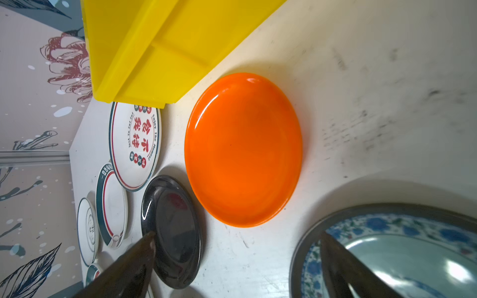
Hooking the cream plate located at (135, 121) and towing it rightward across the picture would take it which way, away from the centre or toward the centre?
toward the centre
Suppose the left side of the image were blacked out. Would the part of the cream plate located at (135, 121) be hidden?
yes
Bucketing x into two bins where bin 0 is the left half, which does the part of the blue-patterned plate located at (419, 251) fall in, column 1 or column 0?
column 1
